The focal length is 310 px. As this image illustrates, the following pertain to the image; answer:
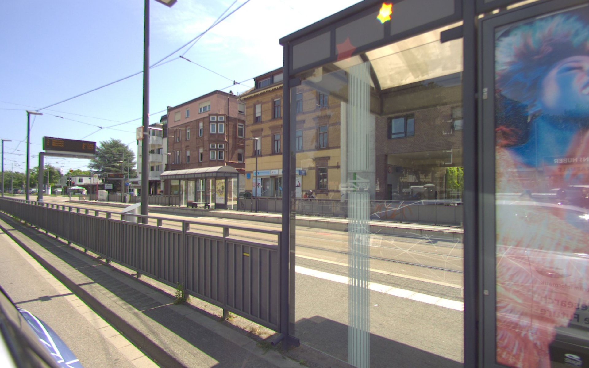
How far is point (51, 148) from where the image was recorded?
11.3m

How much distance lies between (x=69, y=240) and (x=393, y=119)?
22.4 metres

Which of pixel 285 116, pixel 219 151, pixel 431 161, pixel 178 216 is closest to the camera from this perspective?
pixel 285 116

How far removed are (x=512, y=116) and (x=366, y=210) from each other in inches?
522

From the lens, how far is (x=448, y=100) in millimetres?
3388

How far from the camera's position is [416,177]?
97.2ft

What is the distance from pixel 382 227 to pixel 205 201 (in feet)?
51.9

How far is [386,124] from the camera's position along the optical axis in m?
24.0

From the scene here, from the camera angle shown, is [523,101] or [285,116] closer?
[523,101]

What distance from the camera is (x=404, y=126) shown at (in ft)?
90.3

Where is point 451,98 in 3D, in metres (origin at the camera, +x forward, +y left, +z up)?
(3.38, -1.79, 0.91)

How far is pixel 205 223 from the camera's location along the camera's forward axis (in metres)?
16.1

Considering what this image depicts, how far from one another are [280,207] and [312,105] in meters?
16.1

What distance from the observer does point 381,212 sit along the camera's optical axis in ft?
45.7

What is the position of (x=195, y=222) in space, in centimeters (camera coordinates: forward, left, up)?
(1627, 500, -204)

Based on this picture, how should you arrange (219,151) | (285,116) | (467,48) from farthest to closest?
(219,151) > (285,116) > (467,48)

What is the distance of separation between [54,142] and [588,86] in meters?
14.1

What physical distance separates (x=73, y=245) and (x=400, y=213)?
38.2 feet

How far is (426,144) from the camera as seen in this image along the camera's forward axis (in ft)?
71.8

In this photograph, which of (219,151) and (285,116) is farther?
(219,151)

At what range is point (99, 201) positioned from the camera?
4045cm

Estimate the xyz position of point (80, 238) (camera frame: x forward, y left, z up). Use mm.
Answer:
(6841, 4681, -1204)

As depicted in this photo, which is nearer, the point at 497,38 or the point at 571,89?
the point at 571,89
